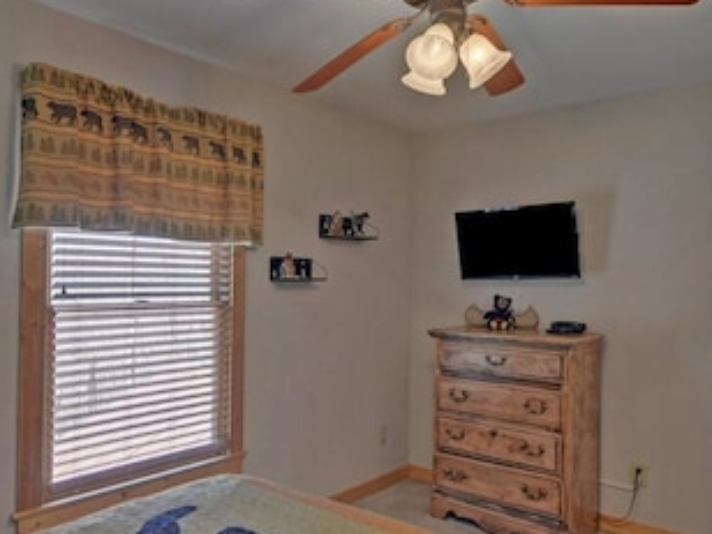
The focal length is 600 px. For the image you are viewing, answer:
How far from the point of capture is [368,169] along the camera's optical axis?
401 centimetres

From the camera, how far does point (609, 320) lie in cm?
359

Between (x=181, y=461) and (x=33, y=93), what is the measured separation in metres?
1.72

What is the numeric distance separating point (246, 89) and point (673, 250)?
2473 millimetres

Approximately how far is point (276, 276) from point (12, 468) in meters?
1.58

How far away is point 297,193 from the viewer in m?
3.47

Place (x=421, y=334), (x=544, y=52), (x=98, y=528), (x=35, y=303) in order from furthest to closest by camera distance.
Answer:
(x=421, y=334) → (x=544, y=52) → (x=35, y=303) → (x=98, y=528)

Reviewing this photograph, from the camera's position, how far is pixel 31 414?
223cm

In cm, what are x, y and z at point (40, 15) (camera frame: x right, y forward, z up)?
(-125, 235, 99)

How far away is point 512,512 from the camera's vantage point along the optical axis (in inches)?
130

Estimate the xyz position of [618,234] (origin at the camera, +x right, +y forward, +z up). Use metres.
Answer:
(1.50, 3.58, 0.18)

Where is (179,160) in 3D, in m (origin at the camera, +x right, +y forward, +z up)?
(-0.83, 2.74, 0.48)

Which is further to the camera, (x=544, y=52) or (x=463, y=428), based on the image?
(x=463, y=428)

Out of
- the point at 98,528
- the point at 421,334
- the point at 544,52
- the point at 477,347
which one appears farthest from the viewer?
the point at 421,334

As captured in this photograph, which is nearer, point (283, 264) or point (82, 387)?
point (82, 387)

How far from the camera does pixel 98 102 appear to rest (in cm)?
245

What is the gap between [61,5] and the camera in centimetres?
237

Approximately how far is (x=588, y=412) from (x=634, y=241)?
3.30 ft

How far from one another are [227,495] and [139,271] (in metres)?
1.19

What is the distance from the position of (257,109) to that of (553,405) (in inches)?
88.0

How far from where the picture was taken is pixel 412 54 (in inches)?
69.4

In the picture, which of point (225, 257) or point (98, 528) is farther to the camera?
point (225, 257)

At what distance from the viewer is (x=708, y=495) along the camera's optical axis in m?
3.22
